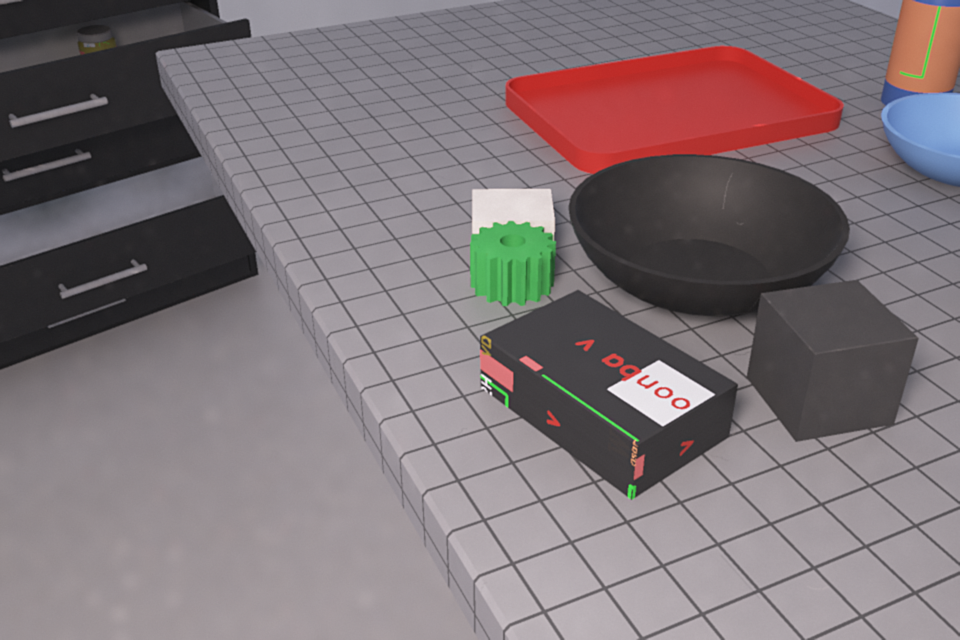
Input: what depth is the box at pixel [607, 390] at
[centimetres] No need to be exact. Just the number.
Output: 37
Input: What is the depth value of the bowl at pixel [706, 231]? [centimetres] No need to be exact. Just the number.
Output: 52
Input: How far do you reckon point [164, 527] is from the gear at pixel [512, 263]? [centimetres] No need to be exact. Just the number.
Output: 126
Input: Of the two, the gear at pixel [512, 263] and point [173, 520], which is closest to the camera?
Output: gear at pixel [512, 263]
